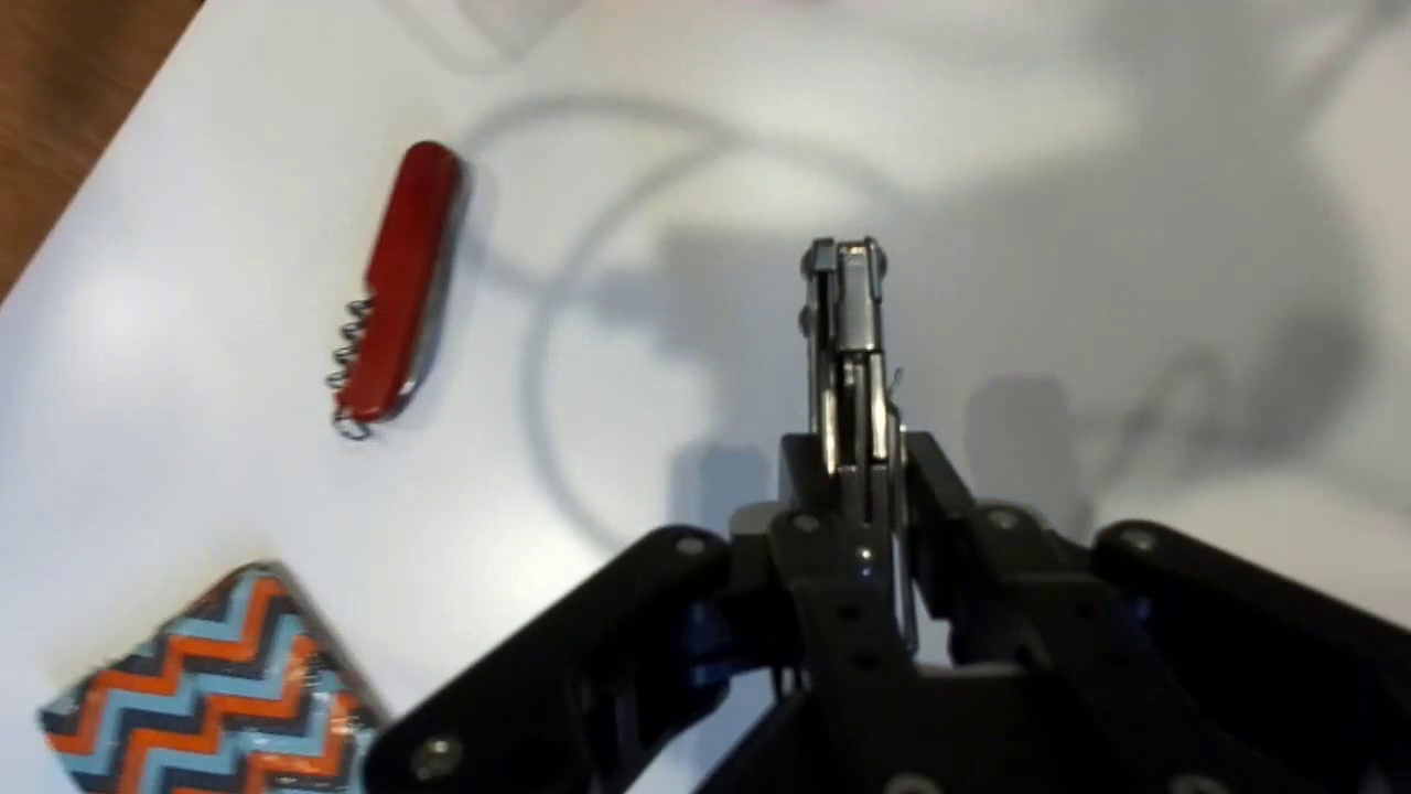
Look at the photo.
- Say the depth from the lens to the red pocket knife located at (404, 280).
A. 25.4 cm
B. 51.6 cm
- A. 25.4 cm
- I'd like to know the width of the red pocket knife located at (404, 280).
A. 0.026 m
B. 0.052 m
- A. 0.026 m
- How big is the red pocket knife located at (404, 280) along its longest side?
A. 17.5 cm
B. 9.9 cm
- B. 9.9 cm
